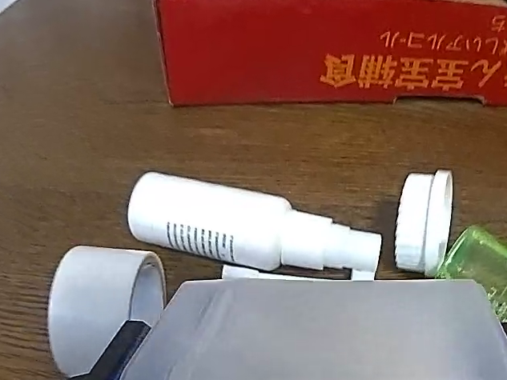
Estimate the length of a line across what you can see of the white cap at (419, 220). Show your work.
True size ~ 1.9 cm
Edge pixels: (397, 218), (449, 224)
Size in pixels = sqrt((449 - 397)**2 + (224 - 218)**2) = 52 px
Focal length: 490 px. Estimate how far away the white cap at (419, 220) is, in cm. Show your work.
Distance = focal length * true size / size in pixels = 490 * 1.9 / 52 = 17.9 cm
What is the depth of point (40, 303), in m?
0.17
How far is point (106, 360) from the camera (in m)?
0.09
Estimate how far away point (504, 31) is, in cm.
25.1
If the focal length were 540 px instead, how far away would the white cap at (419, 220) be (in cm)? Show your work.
Distance = focal length * true size / size in pixels = 540 * 1.9 / 52 = 19.7 cm
